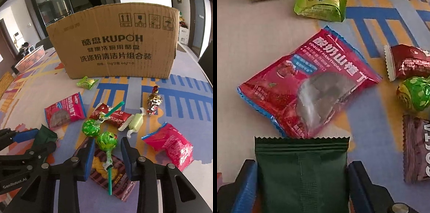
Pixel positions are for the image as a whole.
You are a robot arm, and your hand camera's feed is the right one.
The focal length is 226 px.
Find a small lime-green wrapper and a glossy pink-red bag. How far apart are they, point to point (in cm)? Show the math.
Small lime-green wrapper: pixel (319, 7), depth ≈ 17.3 cm
Glossy pink-red bag: pixel (308, 87), depth ≈ 13.4 cm
Gap in the image plane ≈ 7.2 cm
Depth gap = 17.3 - 13.4 = 3.9 cm
Straight-line distance = sqrt(gap in the image plane^2 + depth gap^2) = sqrt(7.2^2 + 3.9^2) = 8.2 cm
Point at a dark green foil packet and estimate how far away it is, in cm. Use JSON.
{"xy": [305, 212], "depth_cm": 10.6}
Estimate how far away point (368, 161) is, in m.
0.131
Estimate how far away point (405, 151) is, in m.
0.134
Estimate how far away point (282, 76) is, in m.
0.134
